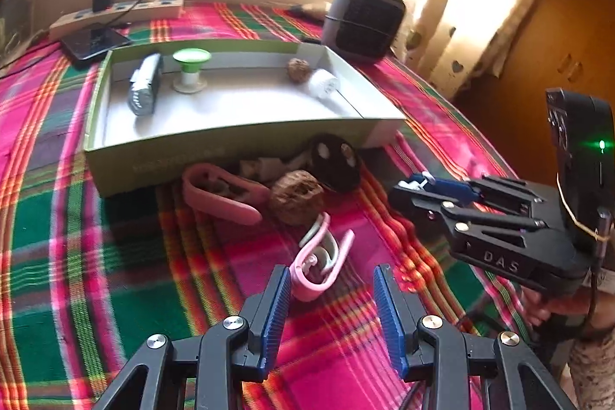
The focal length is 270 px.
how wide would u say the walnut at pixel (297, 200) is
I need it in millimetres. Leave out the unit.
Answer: 31
